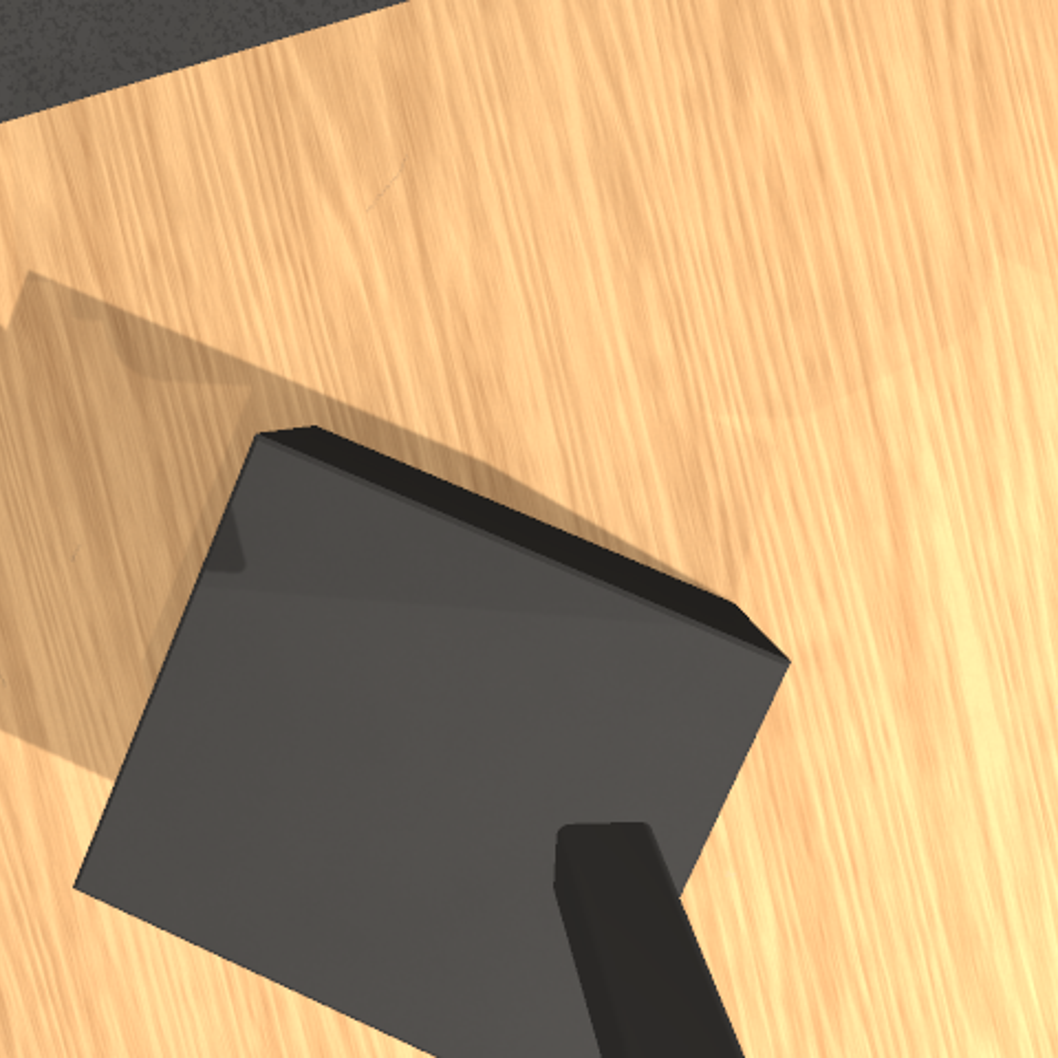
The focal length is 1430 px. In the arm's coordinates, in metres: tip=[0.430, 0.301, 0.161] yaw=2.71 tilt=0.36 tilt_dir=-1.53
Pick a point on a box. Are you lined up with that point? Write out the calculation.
Box: pixel (417, 746)
Spot straight below the gripper: (322, 724)
Offset right in the image ≈ 0.015 m
Offset up in the image ≈ -0.003 m
Image right, in the arm's axes = (cos(yaw), sin(yaw)) = (cos(2.71), sin(2.71)) = (-0.908, 0.418)
Image up, in the arm's axes = (-sin(yaw), cos(yaw)) = (-0.418, -0.908)
Move = offset right × image right + offset up × image up = 0.015 × (-0.908, 0.418) + (-0.003) × (-0.418, -0.908) = (-0.012, 0.009) m
Goal = tip + move = (0.430, 0.301) + (-0.012, 0.009) = (0.418, 0.310) m
Length of the move = √((-0.012)² + 0.009²) = 0.015 m
Lined up (within 0.02 m)? 0.015 < 0.02, so yes
